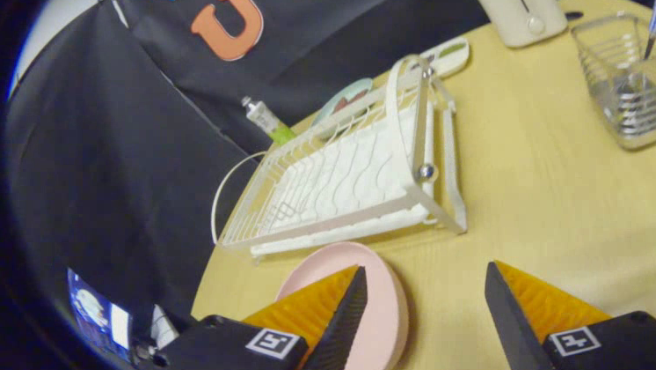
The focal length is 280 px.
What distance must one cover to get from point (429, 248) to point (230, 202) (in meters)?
1.042

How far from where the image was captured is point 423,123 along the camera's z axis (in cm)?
25.8

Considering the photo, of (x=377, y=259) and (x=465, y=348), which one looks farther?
(x=377, y=259)

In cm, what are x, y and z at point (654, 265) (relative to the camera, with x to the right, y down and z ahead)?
(19.6, 7.4, 8.0)

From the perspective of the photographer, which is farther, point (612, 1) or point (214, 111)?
point (214, 111)

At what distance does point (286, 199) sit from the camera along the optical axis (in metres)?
0.545

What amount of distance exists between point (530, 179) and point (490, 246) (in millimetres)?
82

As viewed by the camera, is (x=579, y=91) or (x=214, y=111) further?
(x=214, y=111)

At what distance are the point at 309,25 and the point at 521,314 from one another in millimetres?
899

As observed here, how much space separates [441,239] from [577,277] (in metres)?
0.132

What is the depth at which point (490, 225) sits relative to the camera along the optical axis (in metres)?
0.213

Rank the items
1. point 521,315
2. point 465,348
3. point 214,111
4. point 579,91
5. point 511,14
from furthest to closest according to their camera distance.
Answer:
1. point 214,111
2. point 511,14
3. point 579,91
4. point 465,348
5. point 521,315

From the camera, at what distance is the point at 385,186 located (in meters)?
0.352

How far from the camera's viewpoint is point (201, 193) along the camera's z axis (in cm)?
108.9

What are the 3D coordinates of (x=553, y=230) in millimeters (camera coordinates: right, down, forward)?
(166, 46, 164)

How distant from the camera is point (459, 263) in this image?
0.213 meters

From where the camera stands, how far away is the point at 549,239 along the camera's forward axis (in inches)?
6.42

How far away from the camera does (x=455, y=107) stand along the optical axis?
36.8cm

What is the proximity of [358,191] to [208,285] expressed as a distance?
21.27 inches

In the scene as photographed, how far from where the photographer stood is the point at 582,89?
0.211 m

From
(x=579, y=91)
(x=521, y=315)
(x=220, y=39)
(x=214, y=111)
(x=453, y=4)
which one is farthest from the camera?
(x=214, y=111)

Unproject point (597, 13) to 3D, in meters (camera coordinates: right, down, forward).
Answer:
(0.479, -0.386, 0.250)

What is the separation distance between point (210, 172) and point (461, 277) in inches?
43.98
